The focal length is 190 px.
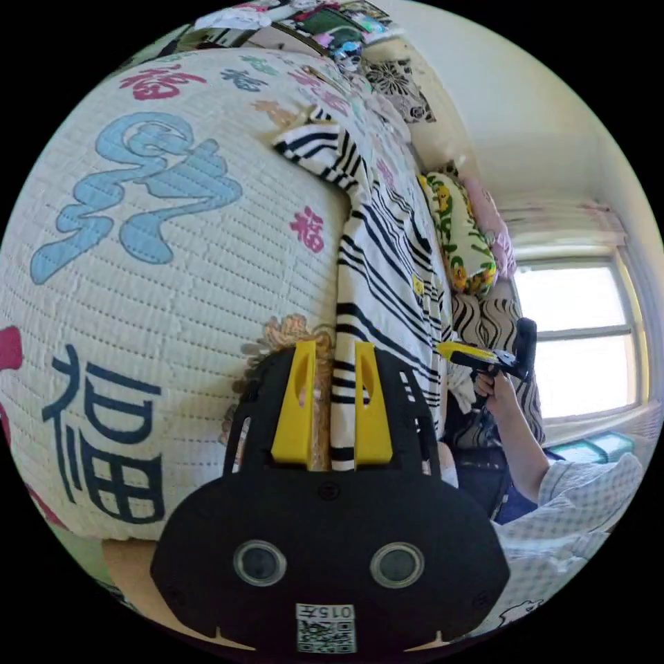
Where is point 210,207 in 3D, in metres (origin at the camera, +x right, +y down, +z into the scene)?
(-0.106, -0.112, 0.122)

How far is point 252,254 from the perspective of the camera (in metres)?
0.159

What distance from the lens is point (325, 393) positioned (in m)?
0.213

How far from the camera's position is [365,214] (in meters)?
0.275

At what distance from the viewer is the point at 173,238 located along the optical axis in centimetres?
10.3

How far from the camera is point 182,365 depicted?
110 mm

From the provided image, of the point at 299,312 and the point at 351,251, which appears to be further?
the point at 351,251

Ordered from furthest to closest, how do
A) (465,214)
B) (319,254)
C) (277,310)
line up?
(465,214), (319,254), (277,310)

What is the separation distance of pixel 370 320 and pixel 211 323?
0.668ft

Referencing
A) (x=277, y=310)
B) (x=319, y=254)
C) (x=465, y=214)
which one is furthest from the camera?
(x=465, y=214)

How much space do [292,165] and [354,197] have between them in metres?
0.109

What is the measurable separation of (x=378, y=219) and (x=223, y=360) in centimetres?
35.0

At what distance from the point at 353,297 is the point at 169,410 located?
21.9 centimetres

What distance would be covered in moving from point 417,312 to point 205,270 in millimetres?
433

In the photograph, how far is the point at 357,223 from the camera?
262 mm

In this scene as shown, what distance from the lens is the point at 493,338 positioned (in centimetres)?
111.1

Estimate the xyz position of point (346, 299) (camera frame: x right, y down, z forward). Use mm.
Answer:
(13, -49, 238)

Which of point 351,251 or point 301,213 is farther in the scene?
point 351,251

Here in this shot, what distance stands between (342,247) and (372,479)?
0.261 metres

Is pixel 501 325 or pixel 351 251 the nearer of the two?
pixel 351 251

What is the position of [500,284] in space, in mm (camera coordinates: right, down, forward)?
(1438, -475, 1290)

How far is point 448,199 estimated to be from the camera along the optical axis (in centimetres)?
106.5

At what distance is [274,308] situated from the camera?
0.177 meters
